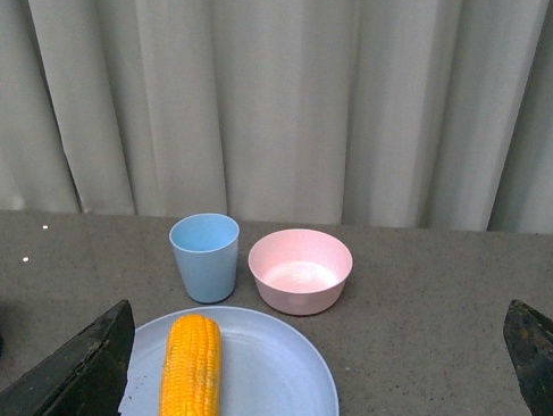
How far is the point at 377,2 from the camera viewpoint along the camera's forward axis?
535mm

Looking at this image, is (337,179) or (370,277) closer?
(370,277)

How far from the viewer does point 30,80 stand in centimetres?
58.5

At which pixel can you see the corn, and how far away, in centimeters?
(191, 392), 36.4 centimeters

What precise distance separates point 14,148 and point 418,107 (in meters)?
0.56

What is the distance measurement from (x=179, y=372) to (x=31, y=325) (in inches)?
8.78

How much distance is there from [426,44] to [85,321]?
1.657ft

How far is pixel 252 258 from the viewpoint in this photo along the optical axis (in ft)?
1.76

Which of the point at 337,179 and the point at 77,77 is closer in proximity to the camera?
the point at 77,77

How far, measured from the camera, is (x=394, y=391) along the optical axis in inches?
16.52

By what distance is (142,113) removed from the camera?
615 mm

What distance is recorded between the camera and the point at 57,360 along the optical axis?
77 mm

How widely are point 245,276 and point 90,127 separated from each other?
0.946 feet

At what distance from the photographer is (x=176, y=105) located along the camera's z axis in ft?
1.91

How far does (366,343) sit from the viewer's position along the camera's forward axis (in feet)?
1.54

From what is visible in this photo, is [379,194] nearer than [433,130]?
No

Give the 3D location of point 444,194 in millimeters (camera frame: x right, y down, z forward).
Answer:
(250, -19, 673)

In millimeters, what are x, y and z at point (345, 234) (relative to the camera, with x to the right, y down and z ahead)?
(99, 38, 649)
